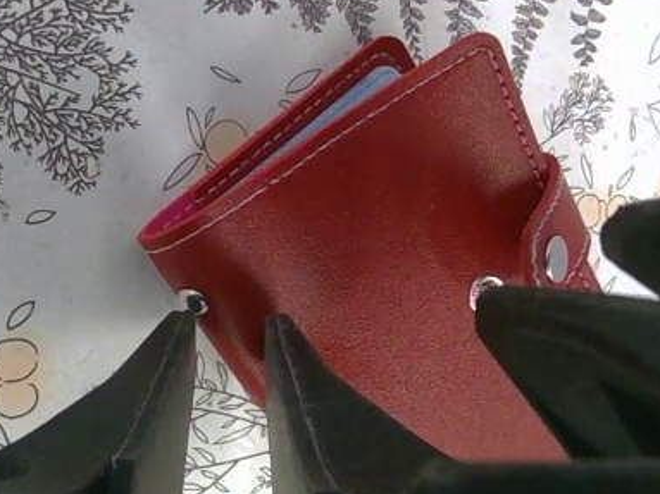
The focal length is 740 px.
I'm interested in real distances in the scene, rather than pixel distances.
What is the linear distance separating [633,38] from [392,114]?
94 millimetres

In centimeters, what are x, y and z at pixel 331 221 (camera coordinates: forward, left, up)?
(14.7, 0.0, 0.5)

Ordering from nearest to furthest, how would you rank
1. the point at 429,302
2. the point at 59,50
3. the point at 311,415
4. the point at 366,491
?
the point at 366,491
the point at 311,415
the point at 59,50
the point at 429,302

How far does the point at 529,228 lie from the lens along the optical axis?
0.519 feet

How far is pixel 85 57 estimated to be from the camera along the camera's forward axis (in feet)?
0.446

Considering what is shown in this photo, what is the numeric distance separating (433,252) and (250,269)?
1.52 inches

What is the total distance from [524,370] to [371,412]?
43 mm

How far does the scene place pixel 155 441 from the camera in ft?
0.301

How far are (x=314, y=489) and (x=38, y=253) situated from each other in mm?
89

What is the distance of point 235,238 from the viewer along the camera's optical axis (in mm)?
142

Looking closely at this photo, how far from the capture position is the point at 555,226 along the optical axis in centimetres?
16.2

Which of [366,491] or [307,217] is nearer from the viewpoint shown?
[366,491]

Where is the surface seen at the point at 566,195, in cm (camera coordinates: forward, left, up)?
(16.4, -4.9, 1.1)

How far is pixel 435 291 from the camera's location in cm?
15.9

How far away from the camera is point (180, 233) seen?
14.0 centimetres

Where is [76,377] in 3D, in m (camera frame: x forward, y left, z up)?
(0.145, 0.051, -0.026)

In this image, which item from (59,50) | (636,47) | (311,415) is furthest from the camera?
(636,47)

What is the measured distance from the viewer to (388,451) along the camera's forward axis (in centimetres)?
8.1

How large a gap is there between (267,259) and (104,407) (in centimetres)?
5.8

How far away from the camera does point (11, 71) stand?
13.0 centimetres

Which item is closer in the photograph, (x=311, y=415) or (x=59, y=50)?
(x=311, y=415)
